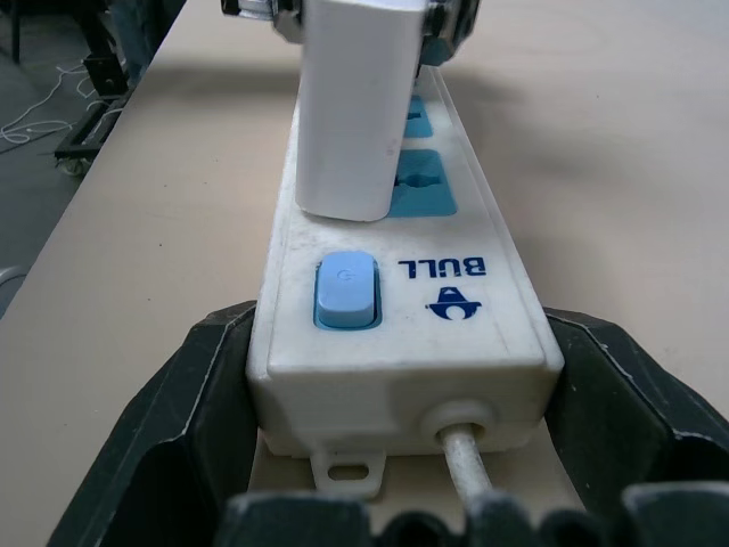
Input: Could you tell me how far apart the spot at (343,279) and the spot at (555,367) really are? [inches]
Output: approximately 1.6 inches
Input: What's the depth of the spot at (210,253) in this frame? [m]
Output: approximately 0.155 metres
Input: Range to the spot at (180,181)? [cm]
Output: approximately 19.1 centimetres
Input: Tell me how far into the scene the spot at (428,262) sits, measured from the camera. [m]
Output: approximately 0.097 metres
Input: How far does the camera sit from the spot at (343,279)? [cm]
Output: approximately 8.9 centimetres
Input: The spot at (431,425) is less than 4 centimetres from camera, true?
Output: no
